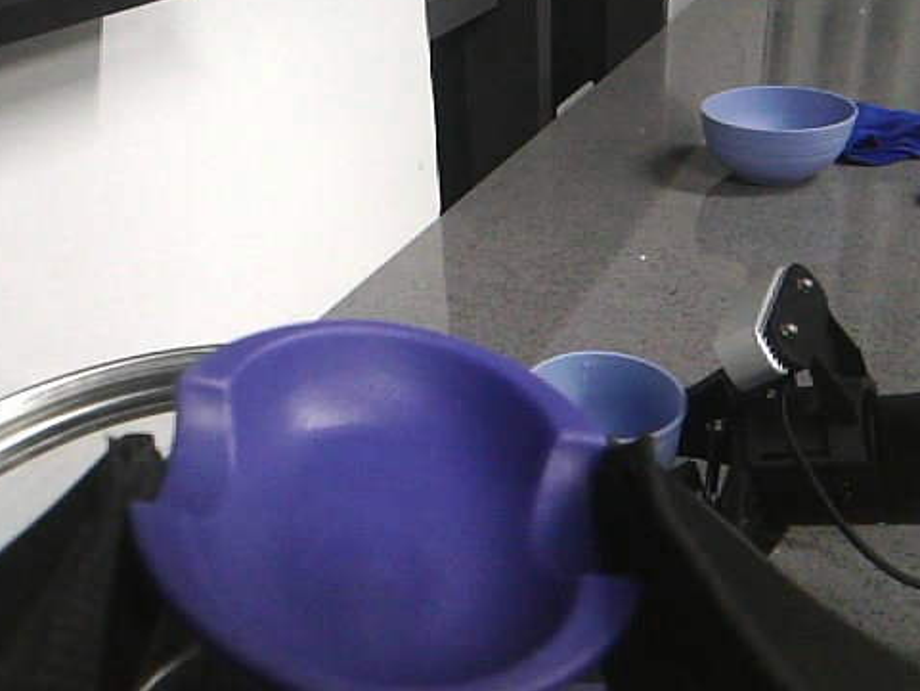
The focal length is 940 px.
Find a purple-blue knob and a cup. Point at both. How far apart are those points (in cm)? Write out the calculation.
Purple-blue knob: at (387, 527), depth ~ 11.4 cm
Cup: at (613, 404), depth ~ 51.7 cm
Difference across the image ~ 13.6 cm
Depth difference = 51.7 - 11.4 = 40.3 cm
Straight-line distance = sqrt(difference across the image**2 + depth difference**2) = sqrt(13.6**2 + 40.3**2) = 42.5 cm
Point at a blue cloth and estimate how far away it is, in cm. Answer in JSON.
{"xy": [919, 131], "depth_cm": 98.7}
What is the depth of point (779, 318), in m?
0.422
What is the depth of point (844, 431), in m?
0.415
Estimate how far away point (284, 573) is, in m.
0.106
